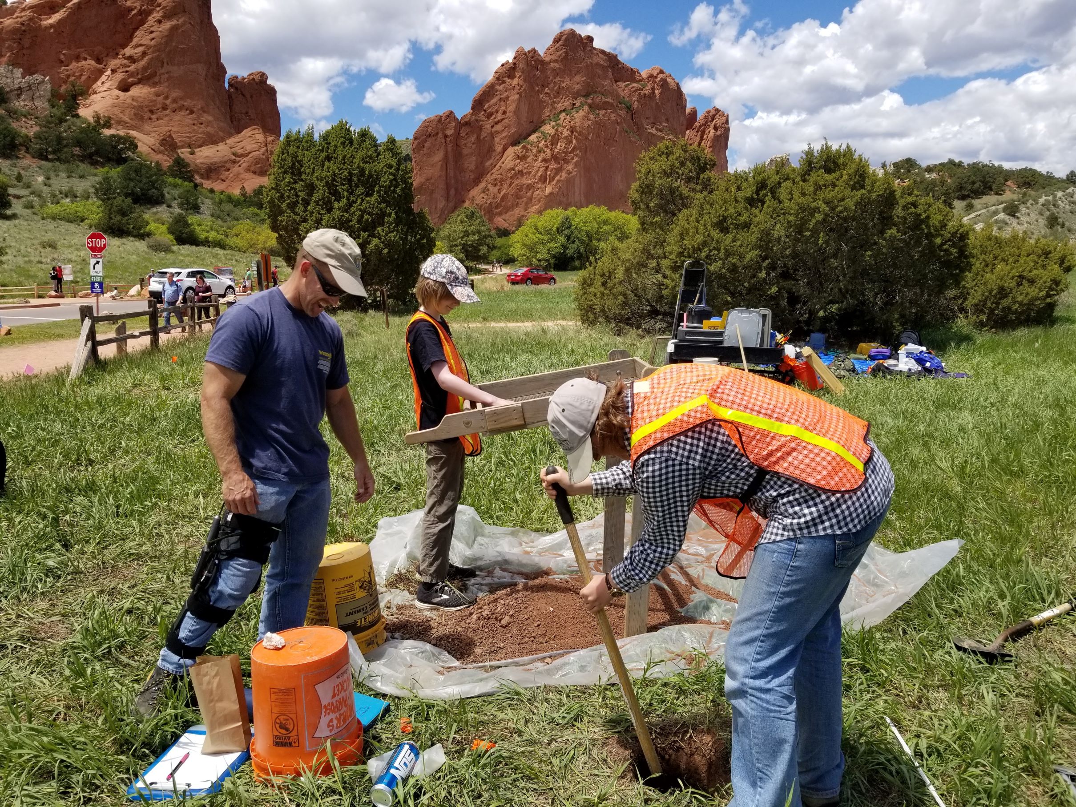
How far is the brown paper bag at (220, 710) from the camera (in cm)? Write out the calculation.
Edges: (213, 655), (227, 752)
Actual span: about 34.2 cm
Apparent span = sqrt((227 - 213)^2 + (752 - 655)^2) = 98 px
Focal length: about 730 px
Depth = focal length * actual span / apparent span = 730 * 34.2 / 98 = 254.8 cm
